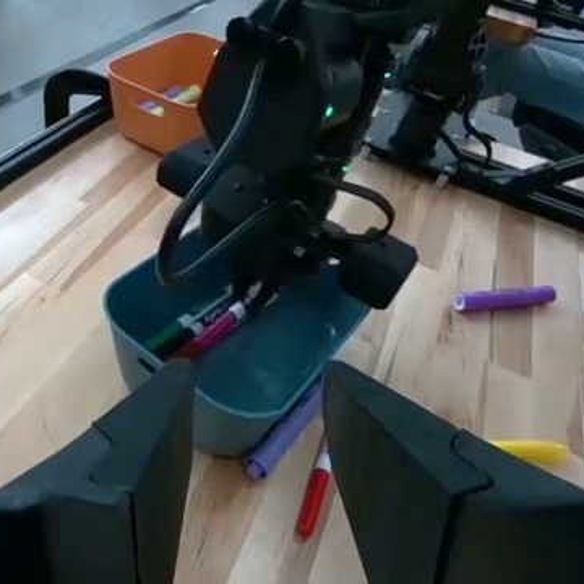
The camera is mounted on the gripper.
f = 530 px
- Scanning the photo from the right edge inward, does the red marker at (307, 529) show up earlier than the yellow marker at (545, 448)?
- No
- If this photo were rotated 90 degrees clockwise, would the yellow marker at (545, 448) be below or above the red marker at (307, 529)?
- Below
